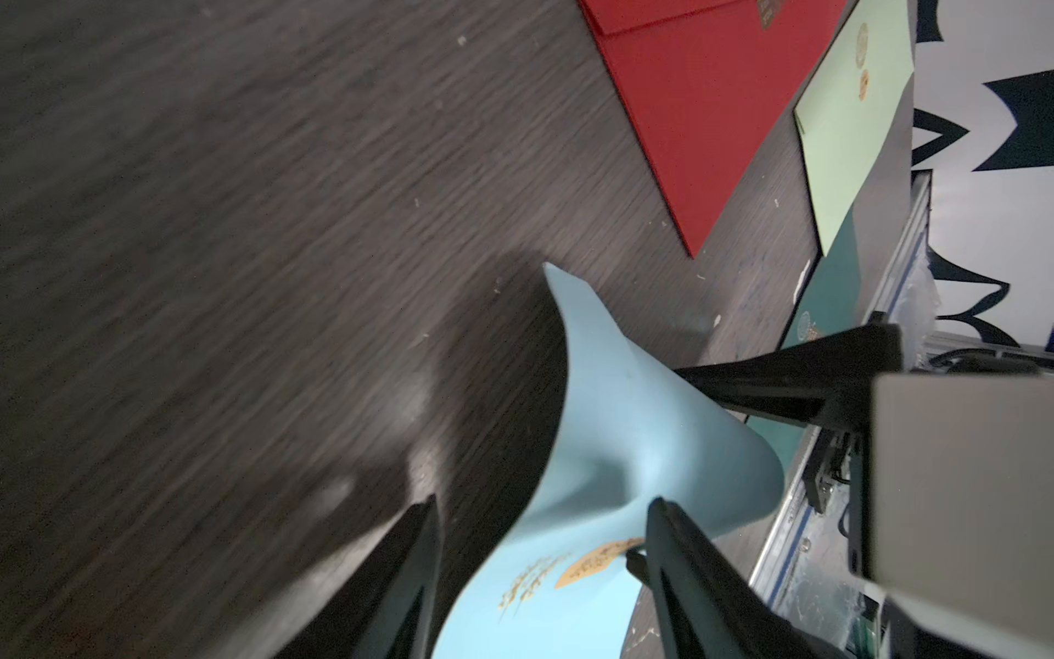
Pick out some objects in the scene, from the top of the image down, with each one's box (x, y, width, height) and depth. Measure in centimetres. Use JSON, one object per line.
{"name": "red envelope", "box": [580, 0, 265, 258], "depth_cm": 15.1}
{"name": "light green paper", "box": [795, 0, 118, 254], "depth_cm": 25.0}

